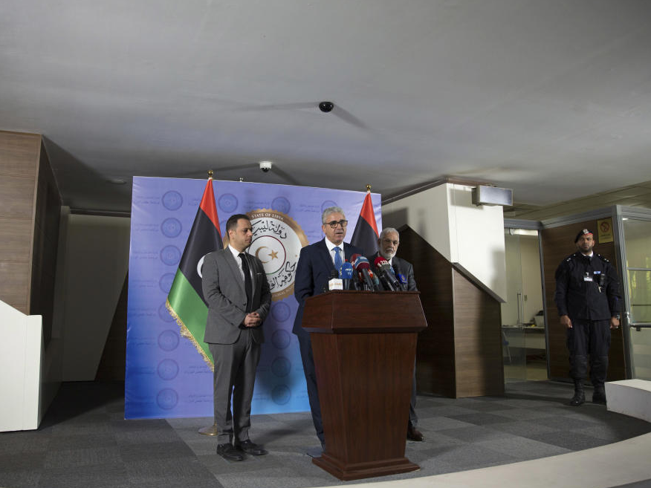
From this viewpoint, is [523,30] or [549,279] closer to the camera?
[523,30]

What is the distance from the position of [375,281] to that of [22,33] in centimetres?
243

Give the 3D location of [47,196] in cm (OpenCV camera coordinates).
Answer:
(-274, -47, 513)

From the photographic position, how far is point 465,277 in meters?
6.17

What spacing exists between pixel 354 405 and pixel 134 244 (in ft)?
9.98

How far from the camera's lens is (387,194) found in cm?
710

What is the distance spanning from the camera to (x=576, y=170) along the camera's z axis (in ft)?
19.5

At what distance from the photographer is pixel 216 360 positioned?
335 centimetres

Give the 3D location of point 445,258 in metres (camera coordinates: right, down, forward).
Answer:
(1.41, 0.18, 6.19)

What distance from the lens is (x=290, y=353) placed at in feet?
16.4

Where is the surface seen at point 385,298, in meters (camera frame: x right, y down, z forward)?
(0.30, 0.27, 2.61)

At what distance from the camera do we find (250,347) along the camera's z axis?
133 inches

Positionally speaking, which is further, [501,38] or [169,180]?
[169,180]

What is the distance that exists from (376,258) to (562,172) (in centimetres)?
403

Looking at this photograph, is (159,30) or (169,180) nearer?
(159,30)

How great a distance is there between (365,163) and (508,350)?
2889 millimetres

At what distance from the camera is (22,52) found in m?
3.18

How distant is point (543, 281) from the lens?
24.7 feet

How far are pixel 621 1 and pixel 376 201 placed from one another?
315 cm

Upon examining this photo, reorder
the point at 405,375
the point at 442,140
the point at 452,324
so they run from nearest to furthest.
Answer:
the point at 405,375 → the point at 442,140 → the point at 452,324

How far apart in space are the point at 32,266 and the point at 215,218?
1.59 m

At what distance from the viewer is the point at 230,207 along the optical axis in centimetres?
504

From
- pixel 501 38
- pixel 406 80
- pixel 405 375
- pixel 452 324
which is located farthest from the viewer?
pixel 452 324
